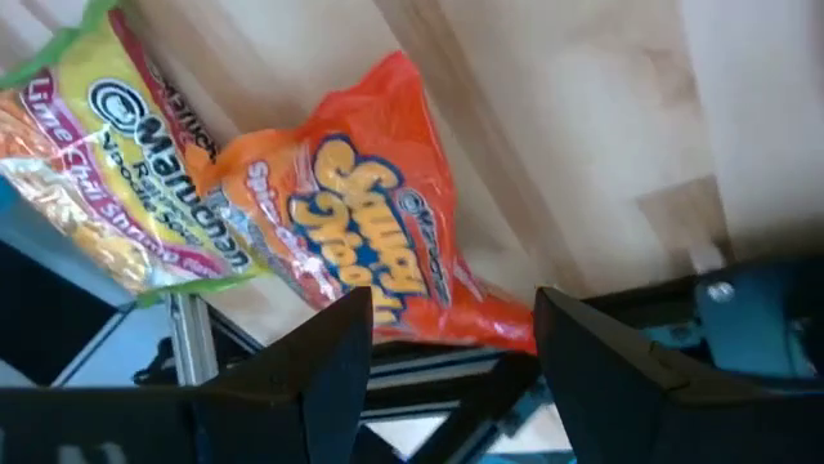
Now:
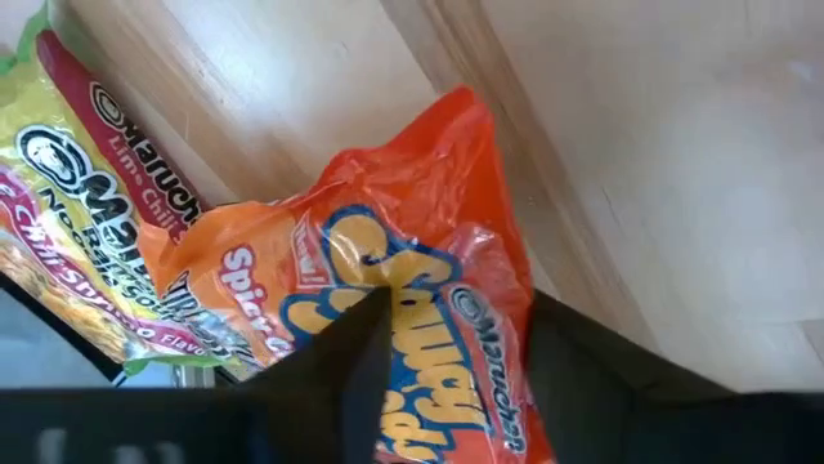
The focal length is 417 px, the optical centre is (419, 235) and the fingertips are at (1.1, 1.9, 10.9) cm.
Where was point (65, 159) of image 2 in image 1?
[128, 104]
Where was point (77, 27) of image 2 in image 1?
[131, 5]
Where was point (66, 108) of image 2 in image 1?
[130, 65]
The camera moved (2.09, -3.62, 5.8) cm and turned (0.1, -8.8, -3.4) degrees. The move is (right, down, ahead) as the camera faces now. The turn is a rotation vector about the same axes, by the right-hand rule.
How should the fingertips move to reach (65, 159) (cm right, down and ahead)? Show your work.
Match in image 1: (128, 104)
Lens distortion: small
Corrected for the turn = (128, 104) rotated by (-0.1, 8.8, 3.4) degrees = (222, 102)
Parallax in x = 222 - 65 = 157 px
Pixels from centre = 222 - 419 = -197 px
Depth = (focal length × move right - pixels from centre × move ahead) / parallax = (417 × 2.09 - (-197) × 5.8) / 157 = (871.53 - (-1142.6)) / 157 = 2014.13 / 157 = 12.8 cm
Right of the camera ≈ -11.1 cm
Down from the camera ≈ -2.4 cm
Offset = (right, down, depth) - fingertips = (-11.1, -2.4, 12.8) - (1.1, 1.9, 10.9) = (-12.2, -4.3, 1.9) cm
Between the fingers? no
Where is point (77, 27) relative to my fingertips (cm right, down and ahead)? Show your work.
Match in image 1: (131, 5)
Lens distortion: small
Corrected for the turn = (131, 5) rotated by (-0.1, 8.8, 3.4) degrees = (230, 12)
Parallax in x = 230 - 77 = 153 px
Pixels from centre = 230 - 419 = -189 px
Depth = (focal length × move right - pixels from centre × move ahead) / parallax = (417 × 2.09 - (-189) × 5.8) / 153 = (871.53 - (-1096.2)) / 153 = 1967.73 / 153 = 12.9 cm
Right of the camera ≈ -10.8 cm
Down from the camera ≈ -6.5 cm
Offset = (right, down, depth) - fingertips = (-10.8, -6.5, 12.9) - (1.1, 1.9, 10.9) = (-11.9, -8.4, 2.0) cm
Between the fingers? no
